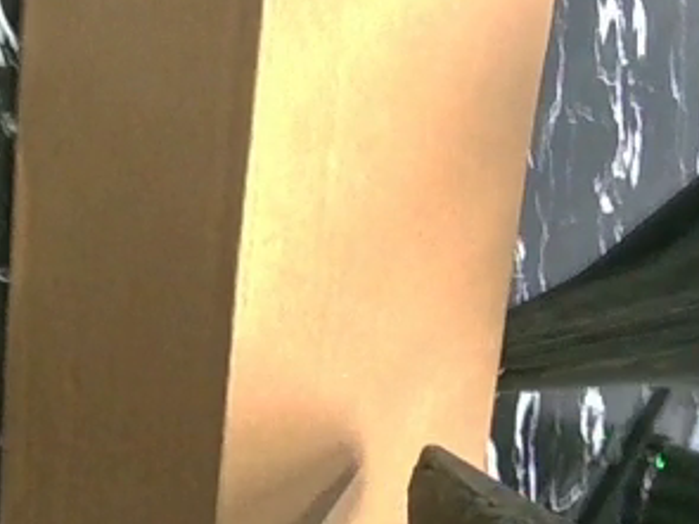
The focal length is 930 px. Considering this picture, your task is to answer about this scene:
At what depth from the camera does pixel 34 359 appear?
14.2 centimetres

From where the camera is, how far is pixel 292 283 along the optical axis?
129mm

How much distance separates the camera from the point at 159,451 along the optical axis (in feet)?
0.413

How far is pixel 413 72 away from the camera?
0.486ft

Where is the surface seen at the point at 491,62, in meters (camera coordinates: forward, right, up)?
(0.171, 0.024, 0.034)

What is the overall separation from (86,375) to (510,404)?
0.795ft

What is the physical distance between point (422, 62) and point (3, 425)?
9.0cm

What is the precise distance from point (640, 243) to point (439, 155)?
6.2 centimetres

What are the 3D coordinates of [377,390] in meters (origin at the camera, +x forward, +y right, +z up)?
(0.154, 0.004, -0.021)

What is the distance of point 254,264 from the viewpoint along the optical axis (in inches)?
4.73

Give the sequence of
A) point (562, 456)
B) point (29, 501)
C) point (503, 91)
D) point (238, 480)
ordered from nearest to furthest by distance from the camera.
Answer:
point (238, 480), point (29, 501), point (503, 91), point (562, 456)

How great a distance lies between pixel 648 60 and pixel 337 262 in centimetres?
31.6

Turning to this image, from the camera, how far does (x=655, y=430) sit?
51.3 centimetres

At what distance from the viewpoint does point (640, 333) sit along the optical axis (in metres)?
0.197

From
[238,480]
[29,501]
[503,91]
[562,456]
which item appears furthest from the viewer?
[562,456]

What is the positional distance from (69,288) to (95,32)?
0.123 feet

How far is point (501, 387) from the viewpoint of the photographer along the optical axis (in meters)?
0.209

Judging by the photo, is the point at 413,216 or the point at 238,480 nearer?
the point at 238,480

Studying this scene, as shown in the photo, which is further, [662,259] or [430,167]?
[662,259]

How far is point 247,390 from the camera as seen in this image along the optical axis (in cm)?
12.3

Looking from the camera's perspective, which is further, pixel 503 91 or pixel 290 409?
pixel 503 91

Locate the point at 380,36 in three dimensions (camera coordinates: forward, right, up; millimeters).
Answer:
(138, 4, 32)

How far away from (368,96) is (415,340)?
0.046m
